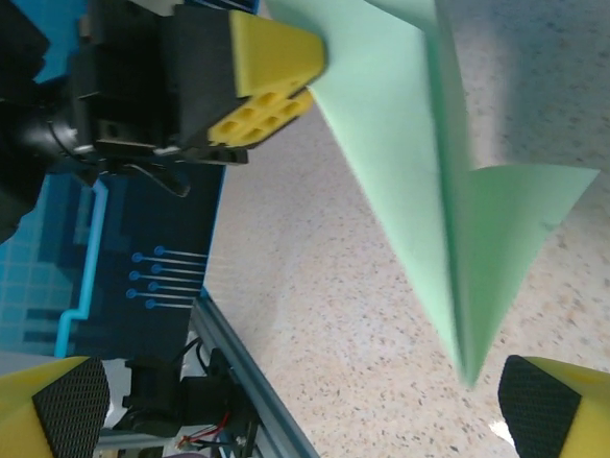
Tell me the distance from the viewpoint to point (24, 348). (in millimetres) 730 millimetres
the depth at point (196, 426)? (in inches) 21.4 inches
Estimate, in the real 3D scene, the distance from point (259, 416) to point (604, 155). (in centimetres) 43.5 centimetres
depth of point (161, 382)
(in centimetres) 49.8 centimetres
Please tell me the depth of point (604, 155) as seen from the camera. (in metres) 0.189 metres
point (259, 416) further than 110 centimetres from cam No
